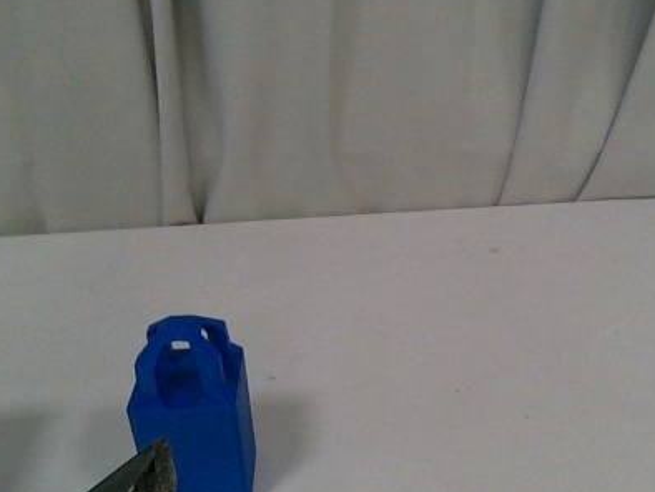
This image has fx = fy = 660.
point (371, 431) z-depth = 14.3 inches.
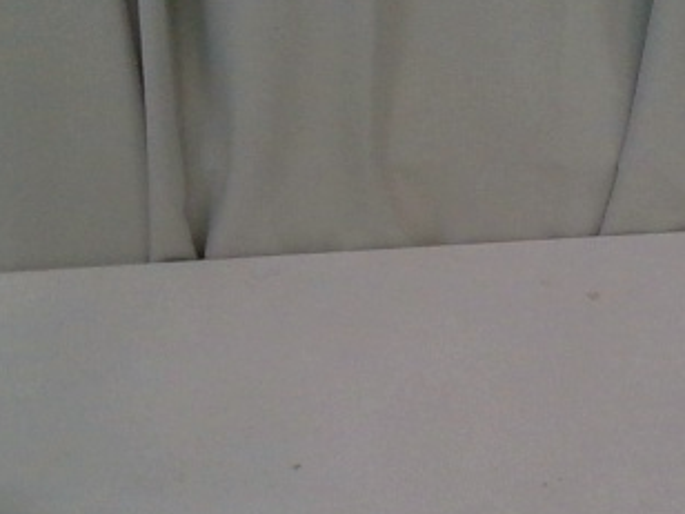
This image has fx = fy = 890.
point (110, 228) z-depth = 24.5 inches.
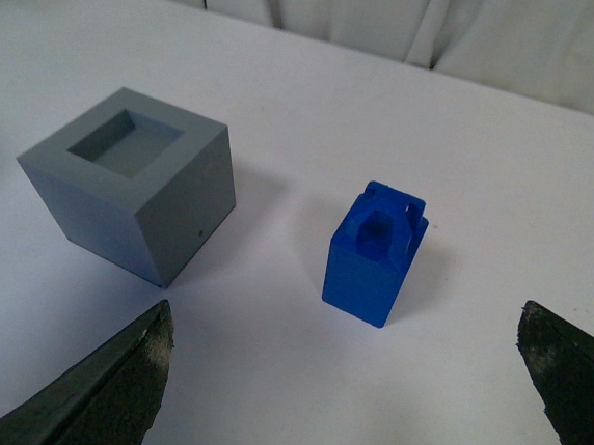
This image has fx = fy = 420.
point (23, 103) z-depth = 16.9 inches.
